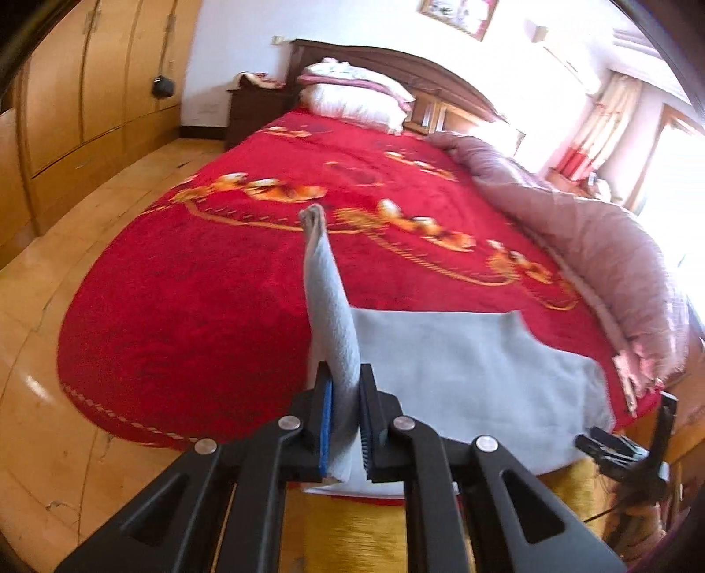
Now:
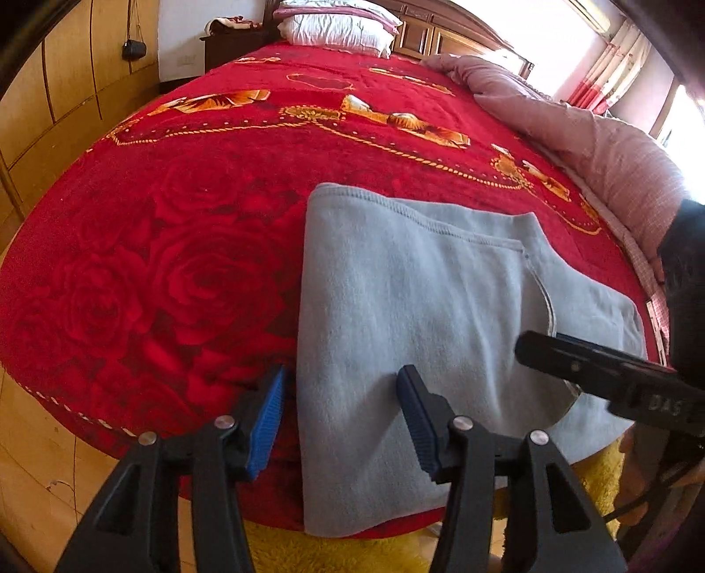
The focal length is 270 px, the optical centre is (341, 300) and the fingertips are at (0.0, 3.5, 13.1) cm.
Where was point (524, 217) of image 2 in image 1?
[511, 314]
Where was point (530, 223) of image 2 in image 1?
[515, 318]
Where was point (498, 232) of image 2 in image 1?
[490, 326]
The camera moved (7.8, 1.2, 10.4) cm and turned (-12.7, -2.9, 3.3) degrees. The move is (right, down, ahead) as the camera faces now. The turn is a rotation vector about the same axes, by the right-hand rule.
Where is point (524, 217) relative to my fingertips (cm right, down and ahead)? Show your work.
In image 1: (511, 314)
Lens distortion: too large to triangulate
Depth by eye ≈ 19.1 cm
Right of the camera ≈ 16.2 cm
Down from the camera ≈ -7.4 cm
Offset = (right, down, depth) - fingertips = (16.2, -7.4, 19.1) - (0.0, 3.5, 13.1) = (16.2, -10.9, 6.0) cm
Would closing now pinch that exact spot? no
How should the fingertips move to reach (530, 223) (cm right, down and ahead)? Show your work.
In image 1: (515, 318)
Lens distortion: too large to triangulate
Depth by eye ≈ 19.0 cm
Right of the camera ≈ 16.8 cm
Down from the camera ≈ -6.9 cm
Offset = (right, down, depth) - fingertips = (16.8, -6.9, 19.0) - (0.0, 3.5, 13.1) = (16.8, -10.4, 5.9) cm
Would closing now pinch that exact spot? no
